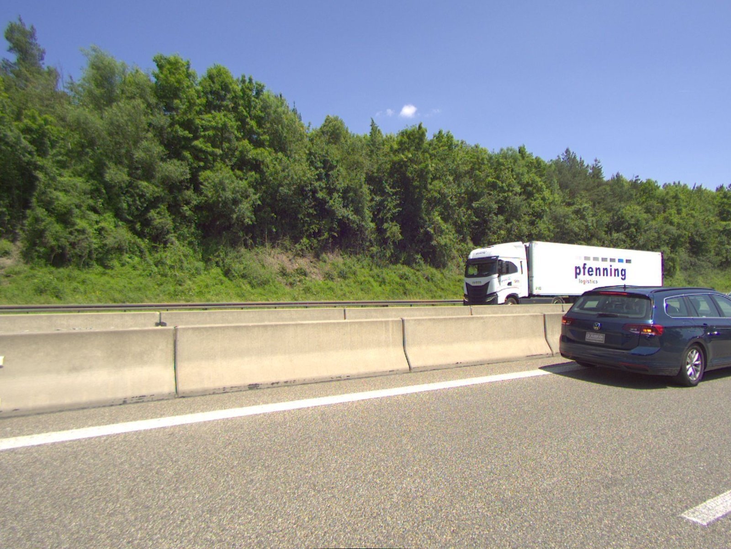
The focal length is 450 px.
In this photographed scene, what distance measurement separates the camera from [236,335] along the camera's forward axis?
6017 millimetres

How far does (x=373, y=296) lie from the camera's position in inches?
1320

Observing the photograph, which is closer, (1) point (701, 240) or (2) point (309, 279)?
(2) point (309, 279)

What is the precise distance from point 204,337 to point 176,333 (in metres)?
0.36

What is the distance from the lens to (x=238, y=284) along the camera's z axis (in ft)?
102

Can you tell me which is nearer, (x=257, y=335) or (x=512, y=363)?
(x=257, y=335)

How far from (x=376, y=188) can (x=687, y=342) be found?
127 ft

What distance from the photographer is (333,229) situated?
39107mm

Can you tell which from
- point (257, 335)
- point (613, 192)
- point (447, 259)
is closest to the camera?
point (257, 335)

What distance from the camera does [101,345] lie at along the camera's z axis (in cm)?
527

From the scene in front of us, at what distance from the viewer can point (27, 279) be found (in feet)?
82.7

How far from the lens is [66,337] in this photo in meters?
5.05

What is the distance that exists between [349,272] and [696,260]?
190 ft

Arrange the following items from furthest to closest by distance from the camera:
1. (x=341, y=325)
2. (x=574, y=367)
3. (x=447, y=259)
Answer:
1. (x=447, y=259)
2. (x=574, y=367)
3. (x=341, y=325)

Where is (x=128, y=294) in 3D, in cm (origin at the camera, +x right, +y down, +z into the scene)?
(-1357, 109, 2561)

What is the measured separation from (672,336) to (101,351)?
7.57 m

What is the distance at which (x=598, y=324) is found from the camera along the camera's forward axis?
6622mm

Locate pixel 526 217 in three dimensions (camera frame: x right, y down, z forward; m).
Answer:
(18.61, -6.30, 52.43)

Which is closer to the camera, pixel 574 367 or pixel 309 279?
pixel 574 367

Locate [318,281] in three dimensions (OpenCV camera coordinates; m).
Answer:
(-3.58, 0.53, 34.14)

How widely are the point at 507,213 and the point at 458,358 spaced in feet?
156

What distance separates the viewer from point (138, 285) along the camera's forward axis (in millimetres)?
27937

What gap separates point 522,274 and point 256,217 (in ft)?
74.9
